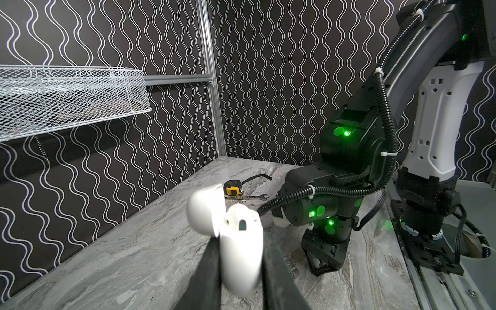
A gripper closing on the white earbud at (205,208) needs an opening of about 2 cm.
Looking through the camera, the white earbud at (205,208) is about 8 cm away.
